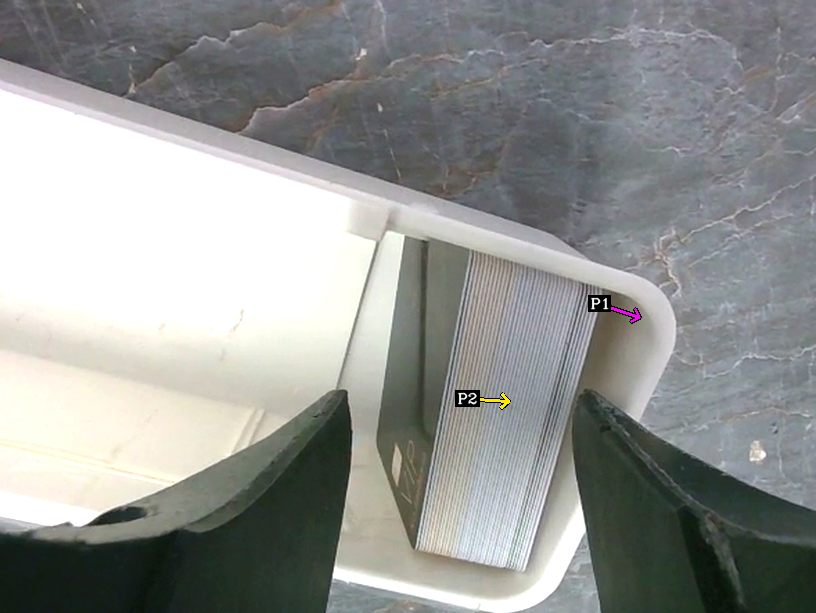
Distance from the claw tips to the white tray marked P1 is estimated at 0.05m.
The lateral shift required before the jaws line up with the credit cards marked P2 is 0.01m to the right.
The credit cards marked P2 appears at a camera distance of 0.14m.
